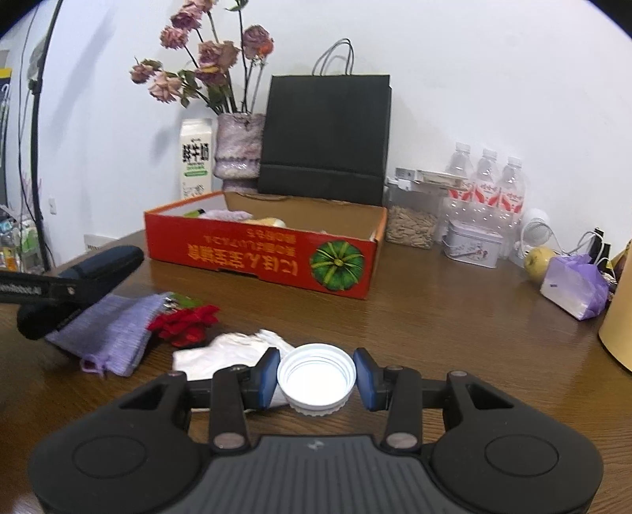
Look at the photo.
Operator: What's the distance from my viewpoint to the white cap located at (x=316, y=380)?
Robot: 4.8 inches
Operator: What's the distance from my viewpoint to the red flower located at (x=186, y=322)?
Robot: 8.2 inches
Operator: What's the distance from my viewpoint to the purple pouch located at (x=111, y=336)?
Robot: 8.0 inches
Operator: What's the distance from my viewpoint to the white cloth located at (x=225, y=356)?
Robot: 8.2 inches
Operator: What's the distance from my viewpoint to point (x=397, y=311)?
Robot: 12.4 inches
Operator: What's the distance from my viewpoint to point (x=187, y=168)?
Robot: 22.0 inches
